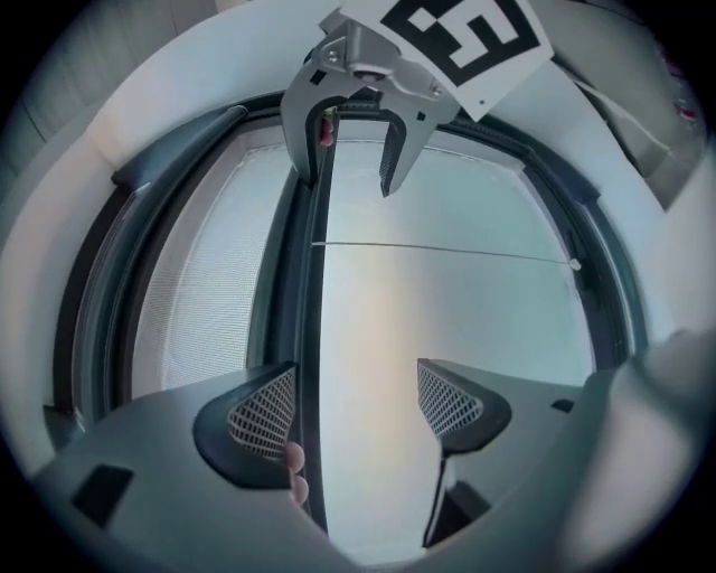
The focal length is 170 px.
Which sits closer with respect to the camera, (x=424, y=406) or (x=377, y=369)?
(x=424, y=406)

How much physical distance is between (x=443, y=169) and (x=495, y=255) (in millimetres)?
219

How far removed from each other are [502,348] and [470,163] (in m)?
0.43

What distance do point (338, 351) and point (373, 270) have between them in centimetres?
10.0

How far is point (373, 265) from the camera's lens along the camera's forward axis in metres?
0.20

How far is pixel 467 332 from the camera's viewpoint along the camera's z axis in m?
0.17

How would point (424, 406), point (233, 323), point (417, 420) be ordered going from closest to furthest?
point (424, 406) → point (417, 420) → point (233, 323)

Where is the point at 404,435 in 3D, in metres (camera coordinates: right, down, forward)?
(0.047, 0.153, 0.133)

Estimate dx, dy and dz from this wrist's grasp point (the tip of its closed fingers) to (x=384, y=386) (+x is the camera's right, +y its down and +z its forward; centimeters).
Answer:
(1.8, 5.0, 4.3)

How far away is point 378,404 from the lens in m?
0.15

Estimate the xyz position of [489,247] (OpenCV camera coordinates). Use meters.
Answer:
(0.205, -0.056, 0.223)

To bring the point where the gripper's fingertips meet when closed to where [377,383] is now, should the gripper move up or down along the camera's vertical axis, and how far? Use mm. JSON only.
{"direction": "down", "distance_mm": 46}

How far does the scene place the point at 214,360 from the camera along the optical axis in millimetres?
151

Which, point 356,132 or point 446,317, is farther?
point 356,132

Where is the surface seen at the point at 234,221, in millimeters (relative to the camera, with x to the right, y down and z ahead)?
(-199, -101, 228)

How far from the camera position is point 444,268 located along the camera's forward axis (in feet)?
0.68

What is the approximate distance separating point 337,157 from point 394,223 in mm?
207

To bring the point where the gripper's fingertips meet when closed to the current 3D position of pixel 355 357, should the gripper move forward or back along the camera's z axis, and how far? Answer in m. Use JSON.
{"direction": "forward", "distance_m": 0.053}

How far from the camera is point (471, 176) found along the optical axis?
30.0 cm

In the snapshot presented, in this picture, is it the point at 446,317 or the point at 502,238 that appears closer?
the point at 446,317

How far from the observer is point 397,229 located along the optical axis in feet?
0.74

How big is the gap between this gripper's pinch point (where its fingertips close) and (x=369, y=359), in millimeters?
58

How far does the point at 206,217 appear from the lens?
0.753ft

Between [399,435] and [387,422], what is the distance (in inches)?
0.81

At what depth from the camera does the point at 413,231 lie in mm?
226

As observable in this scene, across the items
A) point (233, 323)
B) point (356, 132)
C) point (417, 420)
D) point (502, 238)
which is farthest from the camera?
point (356, 132)

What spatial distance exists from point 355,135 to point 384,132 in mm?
67
